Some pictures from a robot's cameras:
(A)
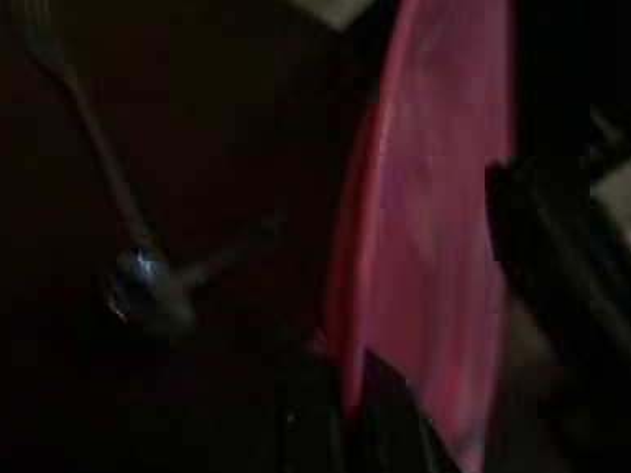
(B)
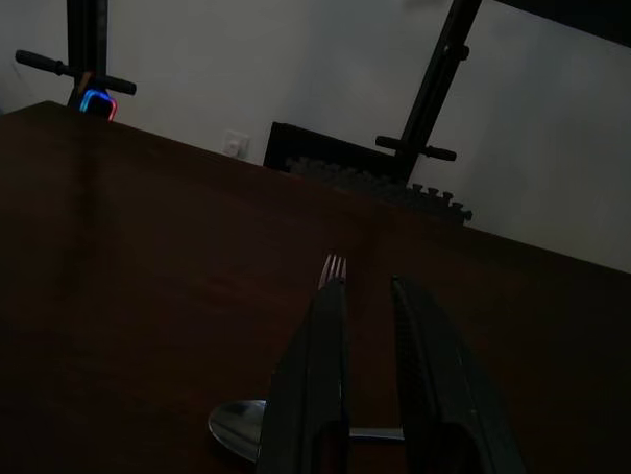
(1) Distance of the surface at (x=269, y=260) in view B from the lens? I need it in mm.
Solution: The camera depth at the surface at (x=269, y=260) in view B is 368 millimetres.
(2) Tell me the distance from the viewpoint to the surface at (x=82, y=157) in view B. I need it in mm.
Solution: Along the camera's viewing axis, the surface at (x=82, y=157) in view B is 421 millimetres out.
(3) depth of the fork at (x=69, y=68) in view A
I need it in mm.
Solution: Relative to the camera, the fork at (x=69, y=68) in view A sits at a depth of 323 millimetres.
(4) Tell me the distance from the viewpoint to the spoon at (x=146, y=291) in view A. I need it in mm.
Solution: From where the picture was taken, the spoon at (x=146, y=291) in view A is about 249 millimetres away.
